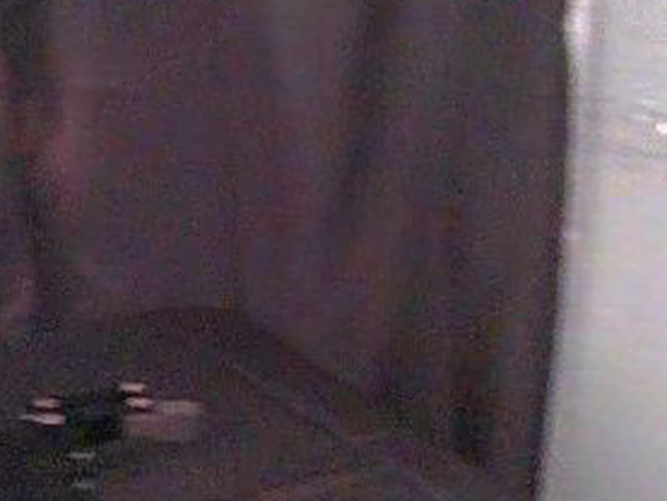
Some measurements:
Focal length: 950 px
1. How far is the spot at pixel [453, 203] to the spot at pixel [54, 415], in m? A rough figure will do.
0.57 metres
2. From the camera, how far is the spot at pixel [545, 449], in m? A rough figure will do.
0.98 metres
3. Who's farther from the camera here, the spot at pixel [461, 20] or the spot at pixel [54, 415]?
the spot at pixel [461, 20]
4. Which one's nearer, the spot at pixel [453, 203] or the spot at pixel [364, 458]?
the spot at pixel [364, 458]
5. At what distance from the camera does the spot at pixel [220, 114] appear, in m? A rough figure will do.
0.86 metres
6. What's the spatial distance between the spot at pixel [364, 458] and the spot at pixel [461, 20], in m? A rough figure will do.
0.42 metres
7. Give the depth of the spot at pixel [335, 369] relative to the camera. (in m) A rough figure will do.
0.95 metres
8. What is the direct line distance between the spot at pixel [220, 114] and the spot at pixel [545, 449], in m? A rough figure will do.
0.47 metres
